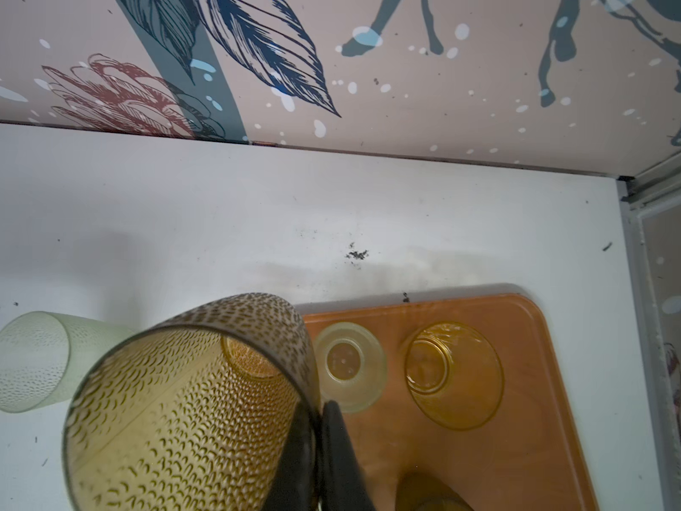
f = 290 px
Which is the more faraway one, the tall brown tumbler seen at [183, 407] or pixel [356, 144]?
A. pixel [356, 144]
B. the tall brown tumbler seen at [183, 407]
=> A.
